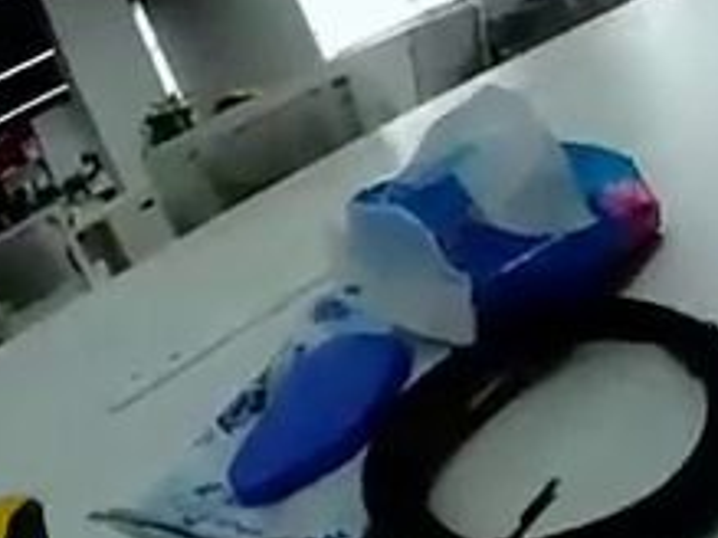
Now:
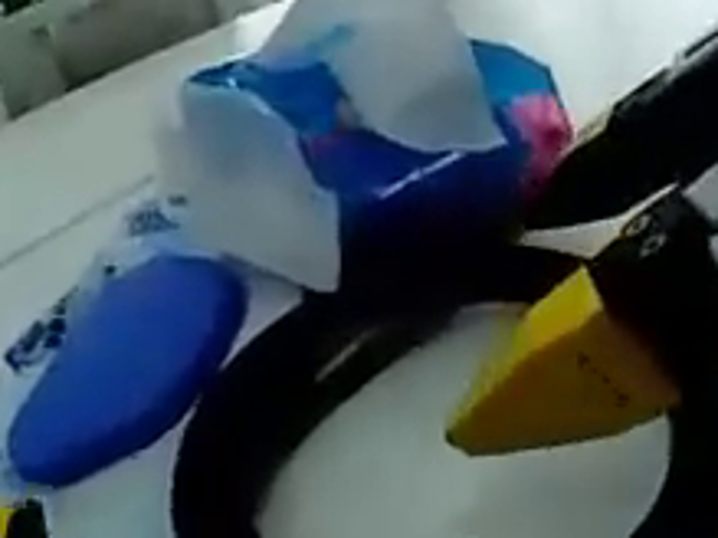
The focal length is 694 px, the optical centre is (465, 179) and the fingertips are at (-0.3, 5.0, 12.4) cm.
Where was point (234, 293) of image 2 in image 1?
[403, 355]
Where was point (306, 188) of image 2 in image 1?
[446, 272]
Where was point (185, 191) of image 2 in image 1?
[357, 283]
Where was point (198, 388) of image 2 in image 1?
[376, 420]
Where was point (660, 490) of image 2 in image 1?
[701, 432]
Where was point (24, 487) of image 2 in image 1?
[240, 503]
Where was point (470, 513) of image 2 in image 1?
[576, 474]
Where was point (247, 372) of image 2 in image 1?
[418, 402]
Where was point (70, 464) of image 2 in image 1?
[282, 482]
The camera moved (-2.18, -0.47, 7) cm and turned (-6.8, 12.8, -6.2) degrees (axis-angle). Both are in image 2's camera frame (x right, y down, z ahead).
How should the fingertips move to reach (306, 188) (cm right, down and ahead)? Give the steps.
Same point in image 1: (446, 272)
Lens distortion: too large to triangulate
Depth ≈ 19.9 cm
Right of the camera = (x − centre x) × depth ÷ focal length = (306 − 465) × 19.9 ÷ 694 = -4.6 cm
Down from the camera = (y − centre y) × depth ÷ focal length = (188 − 179) × 19.9 ÷ 694 = 0.3 cm
From the fingertips = (right, down, depth) − fingertips = (-4.6, 0.3, 19.9) − (-0.3, 5.0, 12.4) = (-4.3, -4.7, 7.5) cm
Between the fingers? no
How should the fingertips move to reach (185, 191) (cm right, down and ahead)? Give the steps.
Same point in image 1: (357, 283)
Lens distortion: too large to triangulate
Depth ≈ 22.6 cm
Right of the camera ≈ -9.7 cm
Down from the camera ≈ 0.4 cm
From the fingertips = (right, down, depth) − fingertips = (-9.7, 0.4, 22.6) − (-0.3, 5.0, 12.4) = (-9.4, -4.6, 10.2) cm
Between the fingers? no
